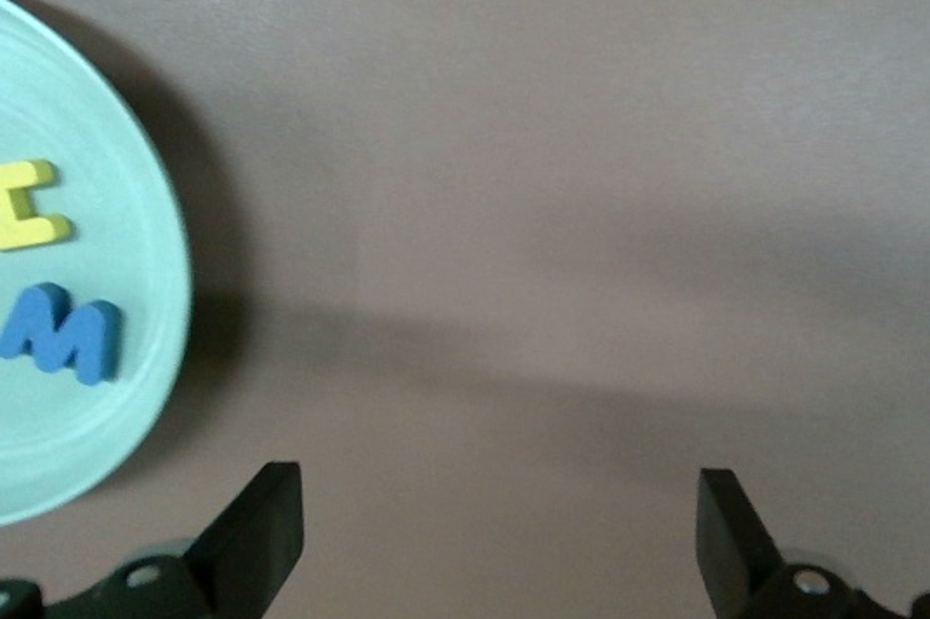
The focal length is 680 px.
To get the blue letter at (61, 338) out of the picture by the longest sideways route, do I slide it left or right?
right
With pixel x increasing to the right, is the image centre's x minus the blue letter's x-coordinate positive or negative?
positive
